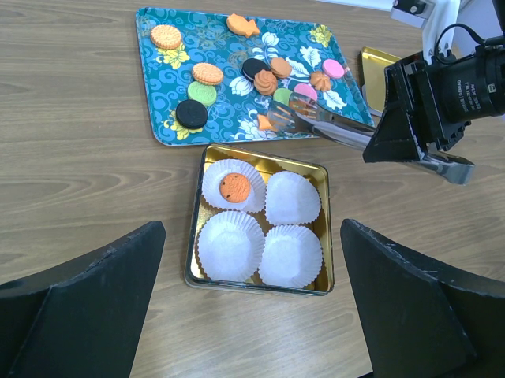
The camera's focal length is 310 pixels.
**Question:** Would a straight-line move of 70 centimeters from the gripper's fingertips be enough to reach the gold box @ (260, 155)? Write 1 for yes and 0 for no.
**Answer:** 1

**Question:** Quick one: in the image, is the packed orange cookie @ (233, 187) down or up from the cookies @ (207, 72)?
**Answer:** Down.

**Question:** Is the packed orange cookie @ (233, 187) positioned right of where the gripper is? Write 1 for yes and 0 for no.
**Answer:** 0

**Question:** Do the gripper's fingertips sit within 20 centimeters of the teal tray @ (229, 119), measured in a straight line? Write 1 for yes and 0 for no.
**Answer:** 0

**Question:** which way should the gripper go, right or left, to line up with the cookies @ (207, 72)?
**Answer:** Left.

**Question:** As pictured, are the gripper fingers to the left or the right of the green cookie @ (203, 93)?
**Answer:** Right.

